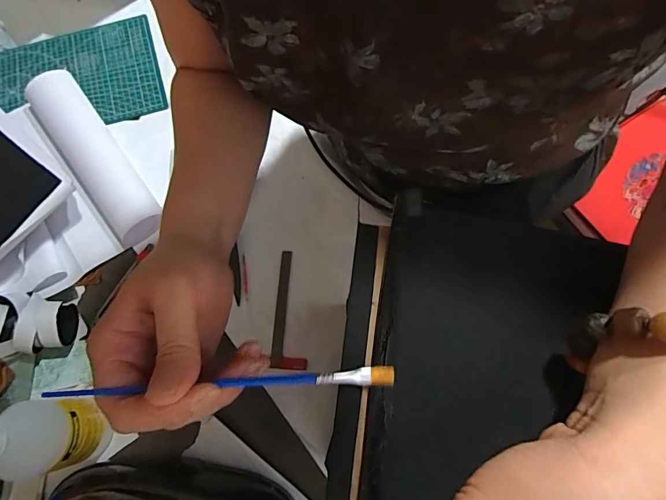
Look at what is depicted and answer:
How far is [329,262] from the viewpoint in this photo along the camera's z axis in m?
0.62

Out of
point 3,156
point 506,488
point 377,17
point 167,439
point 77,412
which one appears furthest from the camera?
point 3,156

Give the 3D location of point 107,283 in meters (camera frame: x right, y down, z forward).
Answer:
(-0.336, 0.050, 0.610)

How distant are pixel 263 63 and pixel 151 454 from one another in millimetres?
507

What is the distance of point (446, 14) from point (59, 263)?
62.3cm

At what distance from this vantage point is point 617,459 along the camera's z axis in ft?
0.45

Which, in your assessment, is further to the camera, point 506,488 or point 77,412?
point 77,412

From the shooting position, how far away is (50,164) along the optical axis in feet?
2.05

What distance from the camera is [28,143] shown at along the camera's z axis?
0.63m

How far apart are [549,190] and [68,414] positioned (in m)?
0.58

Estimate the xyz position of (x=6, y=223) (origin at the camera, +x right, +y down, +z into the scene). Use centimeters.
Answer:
(-45.9, -3.8, 57.3)

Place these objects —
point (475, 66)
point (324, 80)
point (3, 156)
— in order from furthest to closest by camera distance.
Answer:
point (3, 156)
point (324, 80)
point (475, 66)

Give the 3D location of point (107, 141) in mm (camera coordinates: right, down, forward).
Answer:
(-366, -176, 664)

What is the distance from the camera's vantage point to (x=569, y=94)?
22.9 centimetres

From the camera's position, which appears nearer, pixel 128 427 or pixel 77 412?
pixel 128 427

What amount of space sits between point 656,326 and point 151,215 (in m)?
0.61

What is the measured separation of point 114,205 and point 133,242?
64 mm

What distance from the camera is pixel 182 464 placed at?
517 mm

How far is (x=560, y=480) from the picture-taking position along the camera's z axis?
0.14 meters

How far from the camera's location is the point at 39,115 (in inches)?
26.23

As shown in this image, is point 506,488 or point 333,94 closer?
point 506,488

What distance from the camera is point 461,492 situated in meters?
0.16

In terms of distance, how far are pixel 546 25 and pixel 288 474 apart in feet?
1.71
